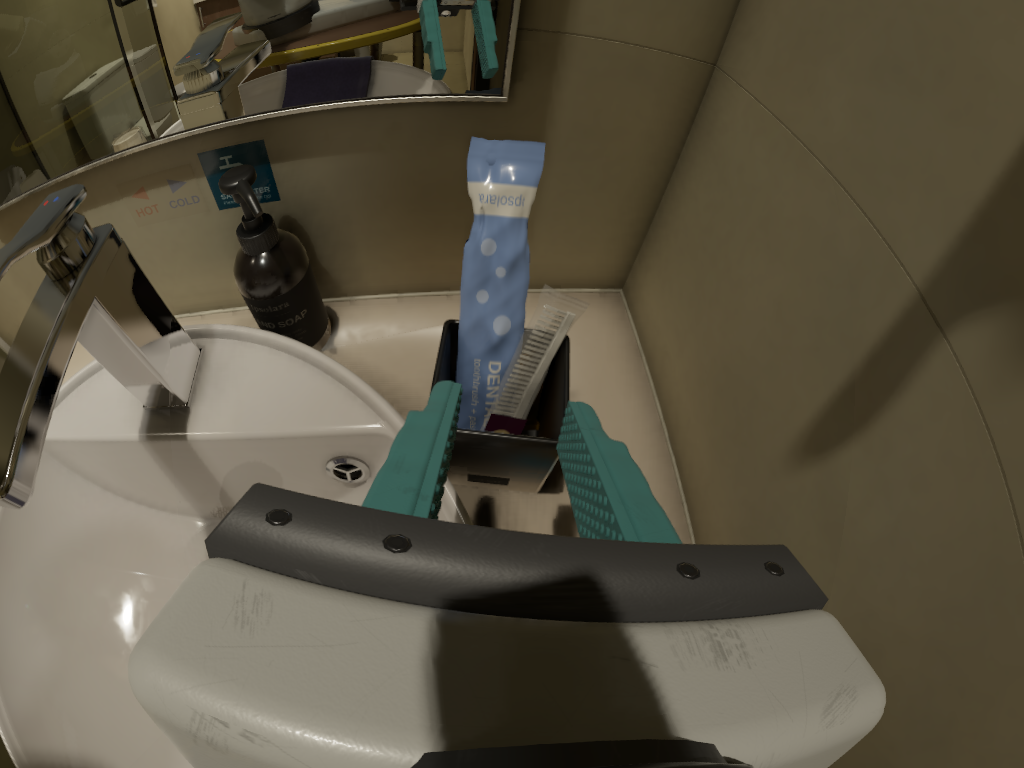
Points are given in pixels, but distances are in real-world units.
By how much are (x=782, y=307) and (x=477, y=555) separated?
0.23 meters

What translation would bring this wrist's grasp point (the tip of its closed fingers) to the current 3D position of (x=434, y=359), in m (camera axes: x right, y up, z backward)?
(-0.068, 0.036, -0.197)

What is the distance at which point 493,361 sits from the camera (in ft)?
0.92

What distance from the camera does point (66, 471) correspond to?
24.4 cm

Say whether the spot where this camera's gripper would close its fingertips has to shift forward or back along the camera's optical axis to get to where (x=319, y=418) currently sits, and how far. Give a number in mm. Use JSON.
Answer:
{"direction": "forward", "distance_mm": 78}

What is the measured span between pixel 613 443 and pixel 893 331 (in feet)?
0.47

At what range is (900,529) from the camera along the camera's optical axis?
135mm

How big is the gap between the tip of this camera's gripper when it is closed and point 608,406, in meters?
0.21

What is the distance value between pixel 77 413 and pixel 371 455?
0.27 metres

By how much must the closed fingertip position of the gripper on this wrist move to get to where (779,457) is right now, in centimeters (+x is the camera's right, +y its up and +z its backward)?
(16.1, -3.0, -4.1)

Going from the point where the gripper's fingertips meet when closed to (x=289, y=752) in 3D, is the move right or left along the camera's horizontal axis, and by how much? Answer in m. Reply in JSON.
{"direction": "left", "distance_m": 0.022}

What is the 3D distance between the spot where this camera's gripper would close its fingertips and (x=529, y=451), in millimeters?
76

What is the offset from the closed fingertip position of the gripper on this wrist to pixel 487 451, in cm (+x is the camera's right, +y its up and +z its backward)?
(-1.4, -2.6, -7.6)

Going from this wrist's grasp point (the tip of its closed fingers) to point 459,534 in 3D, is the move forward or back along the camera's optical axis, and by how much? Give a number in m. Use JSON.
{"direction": "back", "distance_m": 0.115}

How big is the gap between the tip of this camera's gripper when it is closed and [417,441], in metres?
0.07

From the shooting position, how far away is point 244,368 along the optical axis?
0.27 meters

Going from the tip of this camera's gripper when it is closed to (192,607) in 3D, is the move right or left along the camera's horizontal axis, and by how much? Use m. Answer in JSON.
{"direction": "left", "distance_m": 0.040}

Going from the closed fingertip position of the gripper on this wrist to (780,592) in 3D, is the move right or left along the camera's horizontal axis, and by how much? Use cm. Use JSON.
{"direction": "right", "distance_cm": 5.0}

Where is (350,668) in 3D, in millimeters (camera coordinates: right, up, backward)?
(-18, -32, -40)

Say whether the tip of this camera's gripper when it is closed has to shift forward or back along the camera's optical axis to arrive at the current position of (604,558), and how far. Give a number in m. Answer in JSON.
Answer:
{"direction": "back", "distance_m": 0.115}
